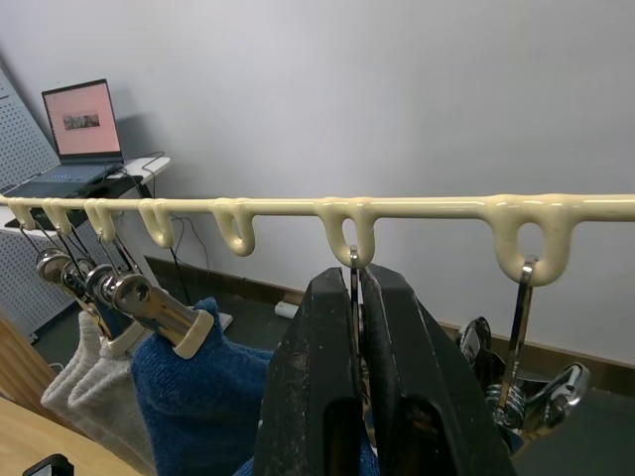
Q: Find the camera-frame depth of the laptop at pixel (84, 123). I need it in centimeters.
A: It's 106.0 centimeters away.
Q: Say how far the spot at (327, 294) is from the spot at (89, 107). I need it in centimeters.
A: Around 118.9 centimeters, point to point.
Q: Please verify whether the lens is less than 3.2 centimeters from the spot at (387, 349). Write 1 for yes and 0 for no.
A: 0
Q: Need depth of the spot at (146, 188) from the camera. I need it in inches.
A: About 37.4 inches from the camera.
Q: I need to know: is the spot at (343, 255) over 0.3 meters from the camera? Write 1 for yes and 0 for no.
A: 0
